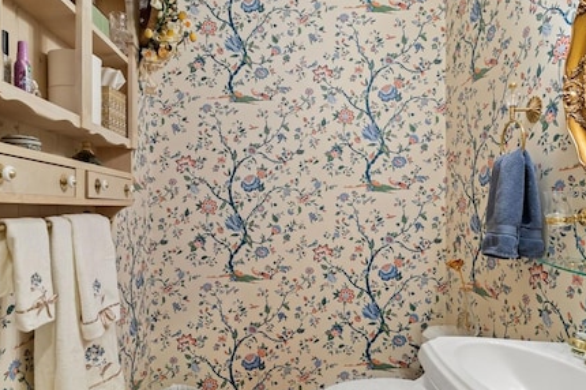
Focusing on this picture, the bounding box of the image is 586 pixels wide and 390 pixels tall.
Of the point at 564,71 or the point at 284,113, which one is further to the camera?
the point at 284,113

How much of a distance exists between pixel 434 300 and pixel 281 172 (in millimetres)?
1018

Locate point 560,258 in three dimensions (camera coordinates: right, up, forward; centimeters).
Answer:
(83, -20, 120)

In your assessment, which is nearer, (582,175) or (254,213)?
(582,175)

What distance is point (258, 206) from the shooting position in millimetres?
1971

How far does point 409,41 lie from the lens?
201 centimetres

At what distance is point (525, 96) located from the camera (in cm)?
139

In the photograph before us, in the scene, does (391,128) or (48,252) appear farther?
(391,128)

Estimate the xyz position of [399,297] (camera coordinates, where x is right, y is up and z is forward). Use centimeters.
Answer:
(55, -53, 197)

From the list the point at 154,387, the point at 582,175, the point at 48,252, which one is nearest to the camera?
the point at 48,252

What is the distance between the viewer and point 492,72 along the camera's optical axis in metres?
1.60

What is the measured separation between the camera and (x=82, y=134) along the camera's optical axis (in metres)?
1.14

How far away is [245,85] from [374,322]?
4.52 feet

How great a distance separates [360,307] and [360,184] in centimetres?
63

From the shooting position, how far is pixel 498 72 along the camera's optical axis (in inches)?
61.7

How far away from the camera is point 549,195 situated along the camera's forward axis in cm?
127

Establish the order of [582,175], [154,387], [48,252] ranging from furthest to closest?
[154,387] > [582,175] > [48,252]

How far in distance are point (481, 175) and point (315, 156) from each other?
0.78 metres

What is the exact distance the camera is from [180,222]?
1966 millimetres

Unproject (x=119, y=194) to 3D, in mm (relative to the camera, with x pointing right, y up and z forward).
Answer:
(-584, 1, 1292)

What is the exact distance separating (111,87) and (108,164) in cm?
28

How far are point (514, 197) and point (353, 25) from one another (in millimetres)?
1231

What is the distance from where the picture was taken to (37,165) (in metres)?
0.84
